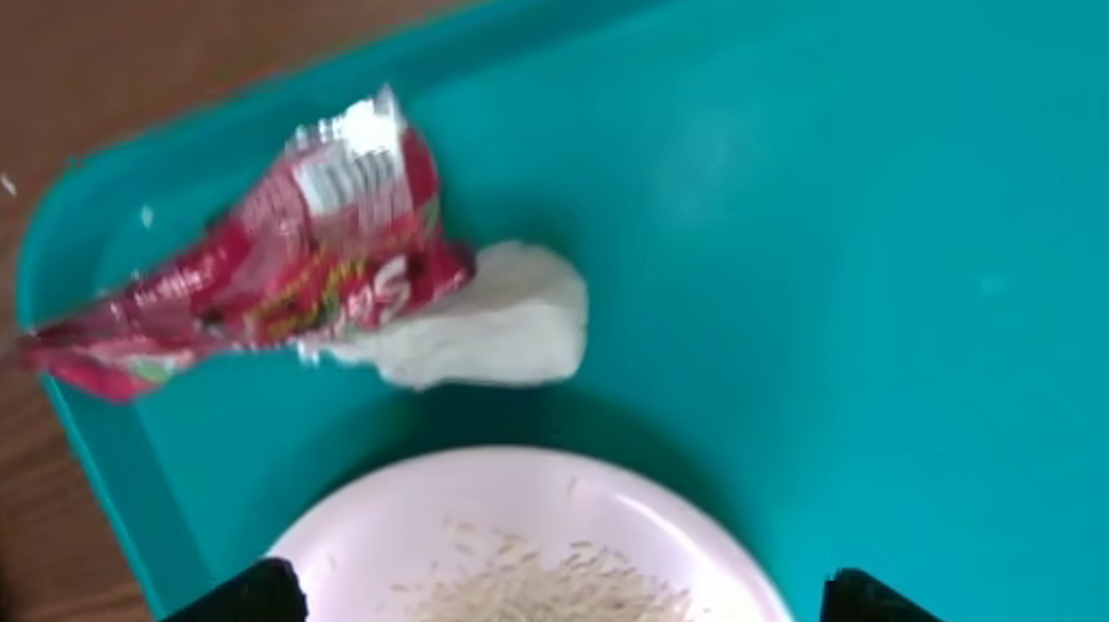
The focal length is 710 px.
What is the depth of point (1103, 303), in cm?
21.3
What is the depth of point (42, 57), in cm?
21.6
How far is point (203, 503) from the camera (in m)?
0.236
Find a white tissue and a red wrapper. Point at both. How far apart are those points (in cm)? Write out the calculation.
White tissue: pixel (499, 336), depth ≈ 18.6 cm
Red wrapper: pixel (325, 259), depth ≈ 19.2 cm
Offset across the image ≈ 5.2 cm
Depth offset = 19.2 − 18.6 = 0.6 cm
Distance = √(offset across the image² + depth offset²) = √(5.2² + 0.6²) = 5.2 cm
